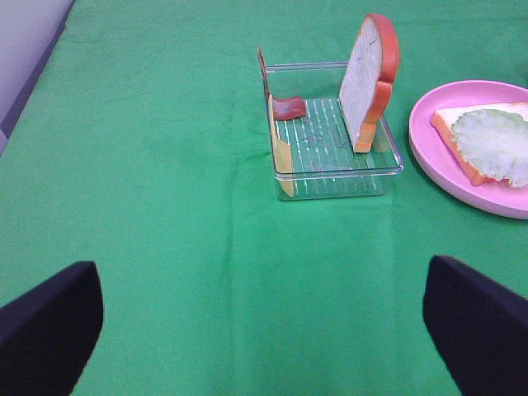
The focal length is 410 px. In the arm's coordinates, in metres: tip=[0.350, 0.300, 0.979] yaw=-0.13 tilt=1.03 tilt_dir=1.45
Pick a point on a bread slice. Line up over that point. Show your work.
Bread slice: pixel (365, 91)
Where the gripper would land: below the picture
Error right in the picture ≈ 0.115 m
Error up in the picture ≈ 0.301 m
Picture right, in the arm's axes = (cos(yaw), sin(yaw)) = (cos(-0.13), sin(-0.13)) = (0.992, -0.130)
Picture up, in the arm's axes = (-sin(yaw), cos(yaw)) = (0.130, 0.992)
Move = error right × picture right + error up × picture up = 0.115 × (0.992, -0.130) + 0.301 × (0.130, 0.992) = (0.153, 0.284) m
Goal = tip + move = (0.350, 0.300) + (0.153, 0.284) = (0.503, 0.584) m
Distance to move = √(0.153² + 0.284²) = 0.323 m
Lined up already (within 0.02 m)? 0.323 ≥ 0.02, so no
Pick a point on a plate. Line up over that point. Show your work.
Plate: pixel (493, 197)
Where the gripper would land: below the picture
Error right in the picture ≈ 0.251 m
Error up in the picture ≈ 0.207 m
Picture right, in the arm's axes = (cos(yaw), sin(yaw)) = (cos(-0.13), sin(-0.13)) = (0.992, -0.130)
Picture up, in the arm's axes = (-sin(yaw), cos(yaw)) = (0.130, 0.992)
Move = error right × picture right + error up × picture up = 0.251 × (0.992, -0.130) + 0.207 × (0.130, 0.992) = (0.276, 0.173) m
Goal = tip + move = (0.350, 0.300) + (0.276, 0.173) = (0.626, 0.473) m
Distance to move = √(0.276² + 0.173²) = 0.326 m
Lined up already (within 0.02 m)? 0.326 ≥ 0.02, so no
